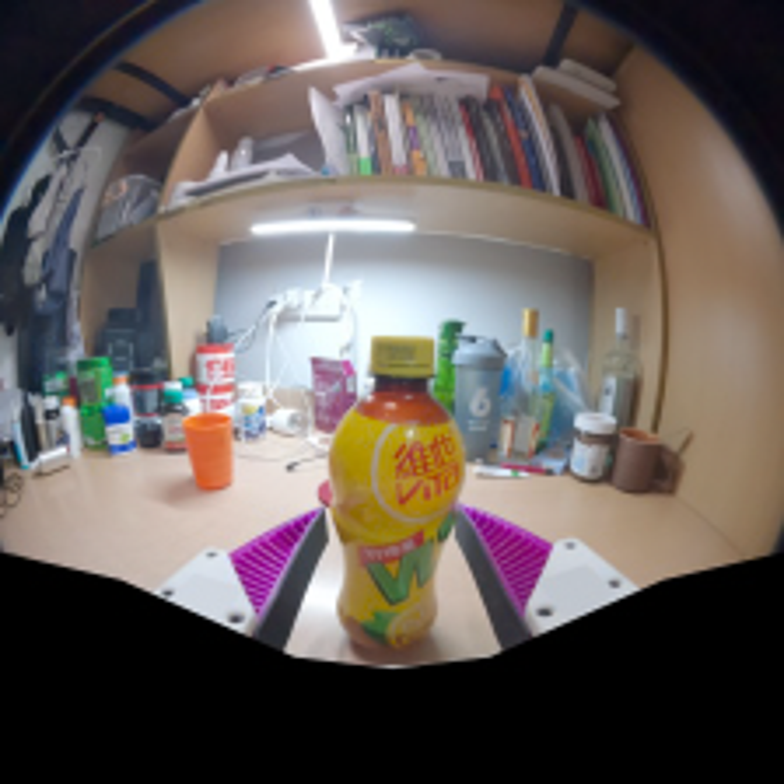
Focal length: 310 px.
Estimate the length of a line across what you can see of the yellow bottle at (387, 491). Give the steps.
Actual size ≈ 5.6 cm
Edge pixels: (334, 491), (460, 491)
Size in pixels = 460 − 334 = 126 px
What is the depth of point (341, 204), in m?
0.468
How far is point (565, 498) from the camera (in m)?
0.380
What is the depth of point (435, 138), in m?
0.410
